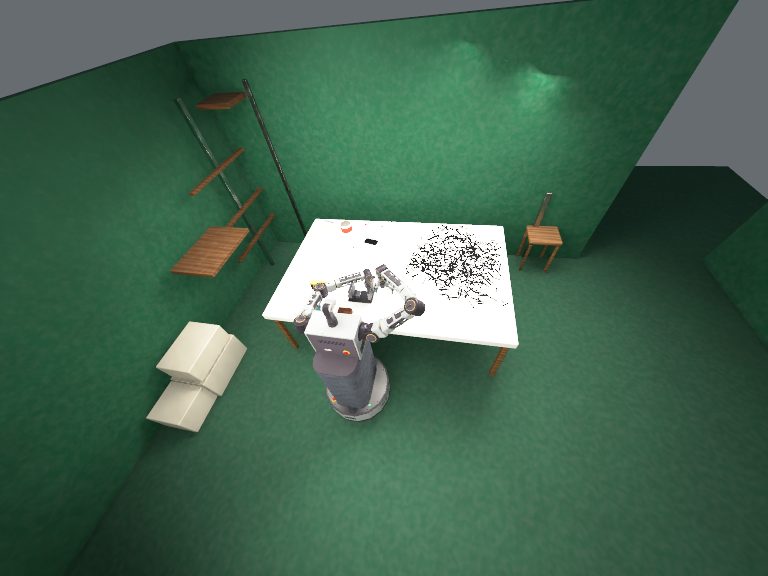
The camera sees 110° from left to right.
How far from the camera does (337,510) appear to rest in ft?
7.015

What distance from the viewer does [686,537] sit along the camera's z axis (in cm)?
186.9

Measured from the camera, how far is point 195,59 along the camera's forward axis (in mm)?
2595

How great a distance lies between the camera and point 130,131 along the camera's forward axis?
2.219 m

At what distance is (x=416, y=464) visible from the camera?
2.282 m

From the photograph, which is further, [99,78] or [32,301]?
[99,78]

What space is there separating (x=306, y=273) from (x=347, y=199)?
4.142 feet

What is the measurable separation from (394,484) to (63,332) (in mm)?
2687

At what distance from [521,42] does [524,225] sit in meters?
1.782

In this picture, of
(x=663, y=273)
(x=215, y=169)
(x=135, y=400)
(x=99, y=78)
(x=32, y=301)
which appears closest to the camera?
(x=32, y=301)

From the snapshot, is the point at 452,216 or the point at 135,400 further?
the point at 452,216

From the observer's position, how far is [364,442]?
2423mm

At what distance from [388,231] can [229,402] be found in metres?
2.444

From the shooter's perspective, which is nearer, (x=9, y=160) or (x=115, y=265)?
(x=9, y=160)

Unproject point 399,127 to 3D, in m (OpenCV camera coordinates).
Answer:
(0.155, -1.604, 2.723)

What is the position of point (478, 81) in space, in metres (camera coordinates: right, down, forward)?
(0.807, -1.763, 2.326)

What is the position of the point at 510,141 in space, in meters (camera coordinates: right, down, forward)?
(1.223, -1.417, 2.635)

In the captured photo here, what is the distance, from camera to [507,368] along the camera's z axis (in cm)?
272.3

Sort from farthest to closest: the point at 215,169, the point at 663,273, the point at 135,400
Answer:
the point at 663,273, the point at 215,169, the point at 135,400

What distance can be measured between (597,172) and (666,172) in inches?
130.19

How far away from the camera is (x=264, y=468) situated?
236.7 cm

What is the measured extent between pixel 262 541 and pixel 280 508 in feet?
0.705

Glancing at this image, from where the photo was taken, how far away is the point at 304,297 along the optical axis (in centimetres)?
257.9
